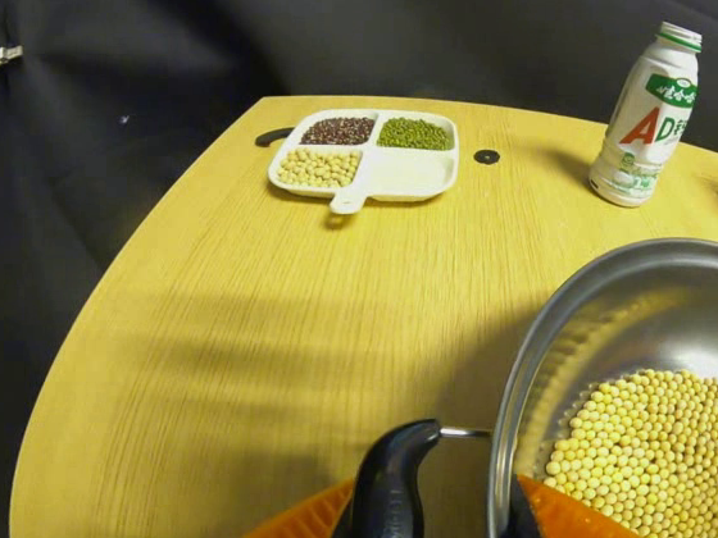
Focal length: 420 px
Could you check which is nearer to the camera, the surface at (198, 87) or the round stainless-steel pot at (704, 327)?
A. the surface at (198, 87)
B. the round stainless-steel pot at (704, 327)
B
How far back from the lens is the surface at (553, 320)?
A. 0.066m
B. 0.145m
B
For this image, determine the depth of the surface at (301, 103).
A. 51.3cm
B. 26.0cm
A
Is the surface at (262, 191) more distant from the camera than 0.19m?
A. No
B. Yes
B
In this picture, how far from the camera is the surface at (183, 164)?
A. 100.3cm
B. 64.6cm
B
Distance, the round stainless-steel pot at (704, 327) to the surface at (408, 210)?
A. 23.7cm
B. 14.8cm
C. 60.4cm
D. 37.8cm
A
